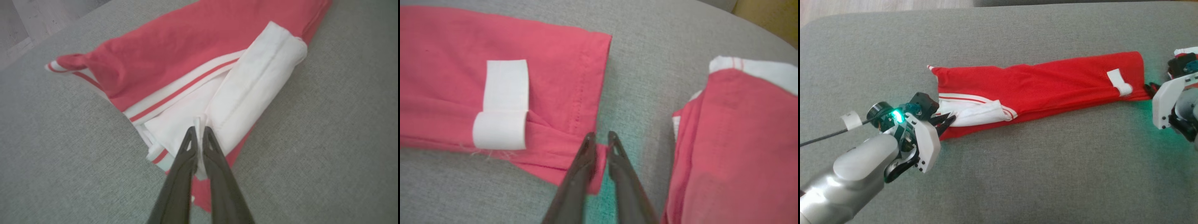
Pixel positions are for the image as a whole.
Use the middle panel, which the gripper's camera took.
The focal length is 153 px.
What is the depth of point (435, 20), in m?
0.110
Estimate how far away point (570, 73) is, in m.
0.111
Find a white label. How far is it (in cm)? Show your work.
Pixel: (505, 102)
Endpoints: (483, 102), (528, 106)
Span in the image = sqrt((528 - 483)**2 + (106 - 102)**2) = 45 px
Actual span ~ 3.1 cm
Depth = focal length * actual span / span in the image = 153 * 3.1 / 45 = 10.5 cm
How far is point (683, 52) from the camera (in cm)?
15.3
